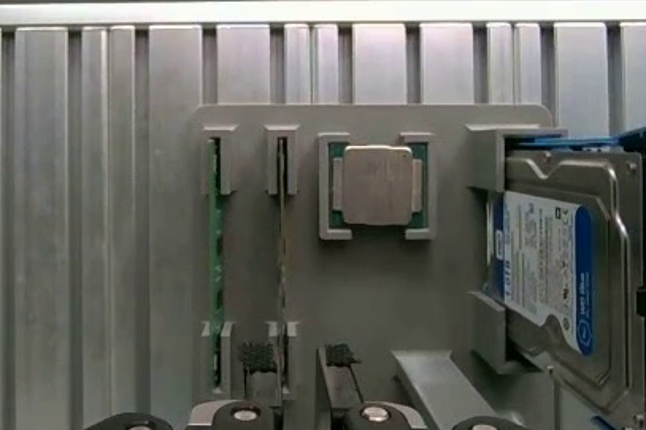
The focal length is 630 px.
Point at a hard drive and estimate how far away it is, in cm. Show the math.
Location: (565, 219)
Edge pixels: (564, 150), (567, 387)
Apparent size = √((567 - 564)² + (387 - 150)²) = 237 px
Actual size ≈ 9.8 cm
Distance = focal length · actual size / apparent size = 630 · 9.8 / 237 = 26.1 cm
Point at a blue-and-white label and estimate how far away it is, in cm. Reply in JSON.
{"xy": [542, 256], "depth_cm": 28.1}
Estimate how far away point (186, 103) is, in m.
0.365
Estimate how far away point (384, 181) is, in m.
0.344
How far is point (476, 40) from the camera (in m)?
0.372
